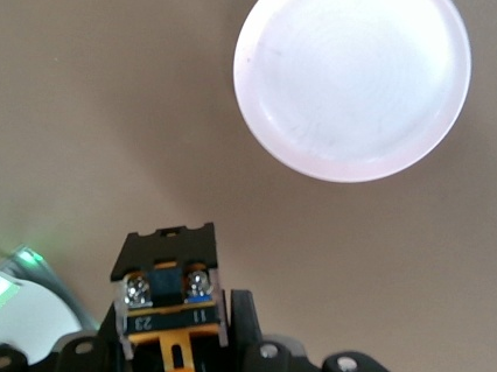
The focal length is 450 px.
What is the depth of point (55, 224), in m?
0.563
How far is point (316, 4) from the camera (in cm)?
36.4
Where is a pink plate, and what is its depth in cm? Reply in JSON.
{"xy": [352, 68], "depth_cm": 37.3}
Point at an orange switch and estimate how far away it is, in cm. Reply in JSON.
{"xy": [174, 317], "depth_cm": 11.9}
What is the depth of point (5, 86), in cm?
51.3
